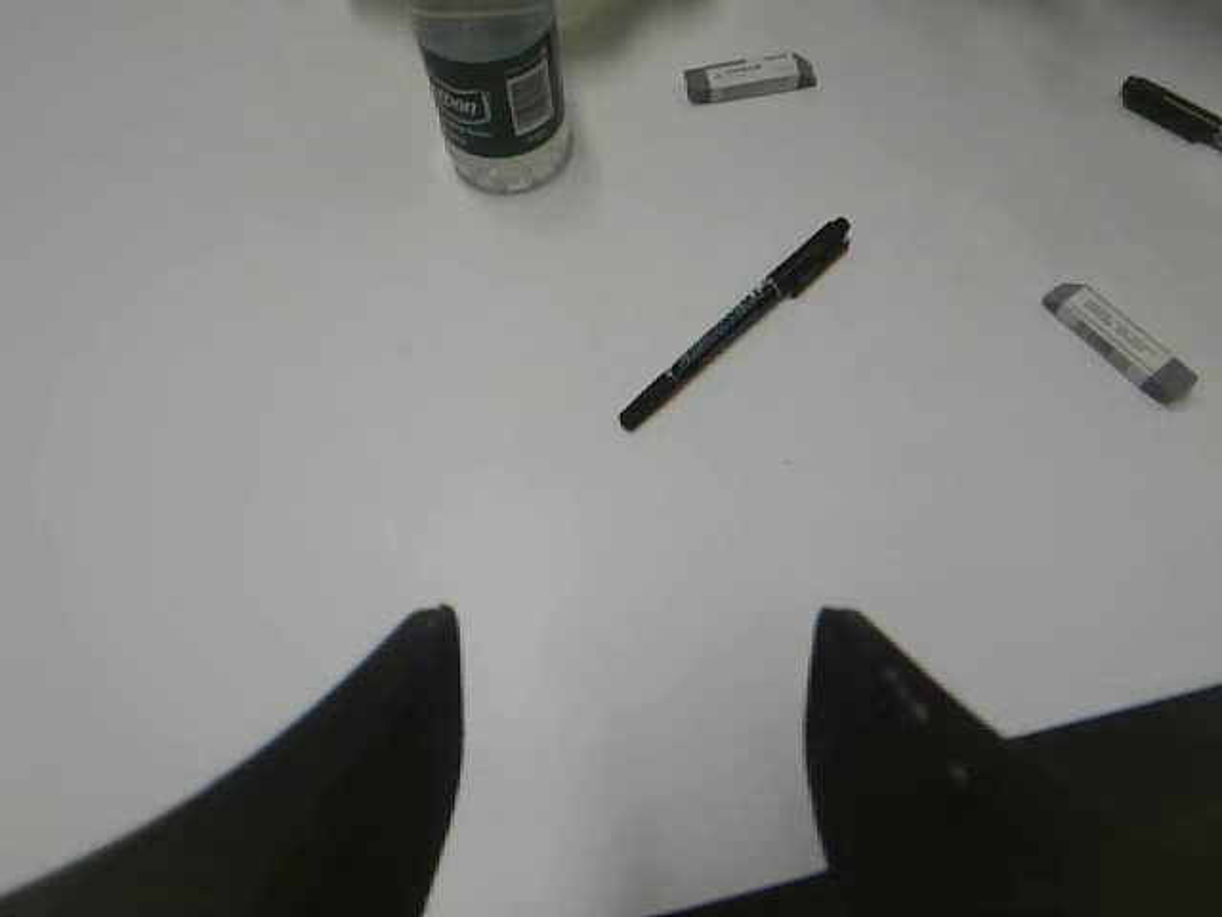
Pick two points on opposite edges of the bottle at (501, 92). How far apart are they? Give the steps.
Actual span ≈ 5.5 cm
Endpoints: (433, 100), (562, 86)
Span in the image = √((562 − 433)² + (100 − 86)²) = 130 px
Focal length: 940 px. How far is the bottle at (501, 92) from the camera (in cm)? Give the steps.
Depth = focal length × actual span / span in the image = 940 × 5.5 / 130 = 39.8 cm
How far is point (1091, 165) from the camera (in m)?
0.432
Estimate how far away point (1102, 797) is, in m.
0.307
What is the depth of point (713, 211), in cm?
42.8
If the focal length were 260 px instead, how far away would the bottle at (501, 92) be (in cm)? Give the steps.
Depth = focal length × actual span / span in the image = 260 × 5.5 / 130 = 11.0 cm
